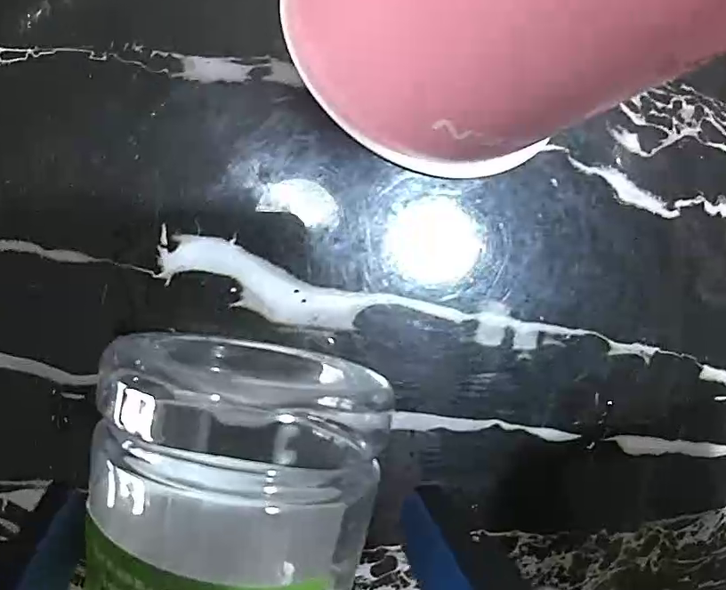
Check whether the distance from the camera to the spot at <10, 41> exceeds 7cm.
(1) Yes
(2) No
1
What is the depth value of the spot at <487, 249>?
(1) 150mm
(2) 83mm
1
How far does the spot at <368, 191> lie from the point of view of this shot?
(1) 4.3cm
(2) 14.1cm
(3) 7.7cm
2
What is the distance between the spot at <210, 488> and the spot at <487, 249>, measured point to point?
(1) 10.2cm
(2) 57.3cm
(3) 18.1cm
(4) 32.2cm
1
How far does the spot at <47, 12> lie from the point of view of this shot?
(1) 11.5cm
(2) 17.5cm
1
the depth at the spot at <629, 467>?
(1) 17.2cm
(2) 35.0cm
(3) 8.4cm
1
